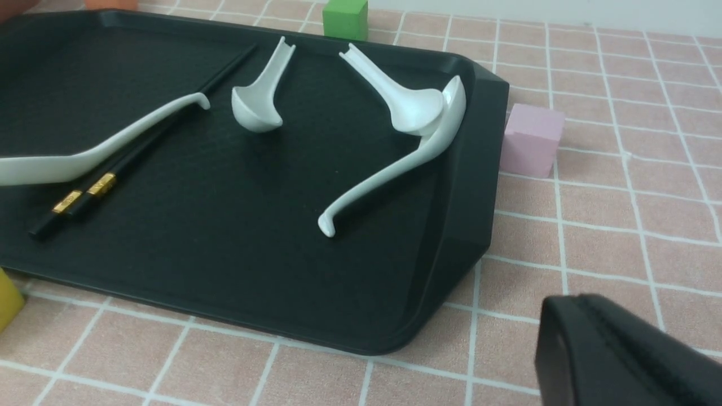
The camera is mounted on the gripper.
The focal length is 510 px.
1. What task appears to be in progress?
The robot appears to be sorting or collecting utensils in a black tray, although the exact task is not certain.
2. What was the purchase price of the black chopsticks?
The photo cannot tell.
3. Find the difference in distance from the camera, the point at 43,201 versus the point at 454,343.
About 2.5 inches
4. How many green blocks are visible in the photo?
One green block.
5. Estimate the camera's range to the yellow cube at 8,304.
About 10.6 inches
